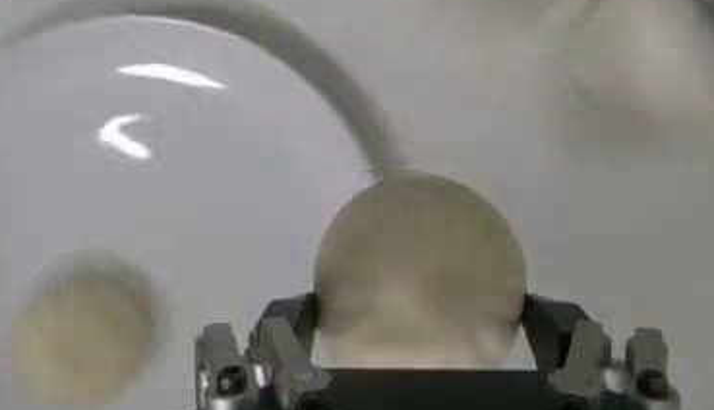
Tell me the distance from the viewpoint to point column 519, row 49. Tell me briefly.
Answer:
17.6 inches, roughly.
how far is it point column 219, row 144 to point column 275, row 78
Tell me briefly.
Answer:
Estimated: 2.4 inches.
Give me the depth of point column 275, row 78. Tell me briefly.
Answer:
About 16.2 inches.
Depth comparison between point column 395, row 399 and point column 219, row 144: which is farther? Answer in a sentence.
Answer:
It's point column 219, row 144.
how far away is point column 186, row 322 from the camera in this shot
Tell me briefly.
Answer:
Close to 17.9 inches.
